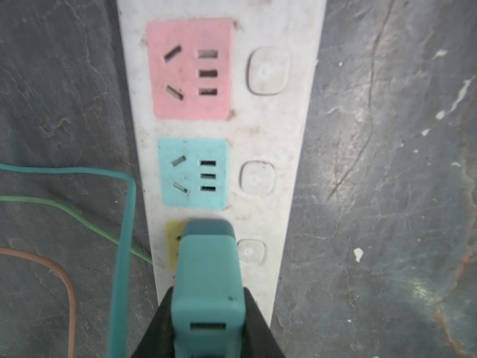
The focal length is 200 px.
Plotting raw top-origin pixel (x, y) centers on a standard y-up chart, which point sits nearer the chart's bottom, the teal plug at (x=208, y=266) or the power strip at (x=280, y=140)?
the power strip

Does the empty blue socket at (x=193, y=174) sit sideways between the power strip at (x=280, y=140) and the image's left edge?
yes

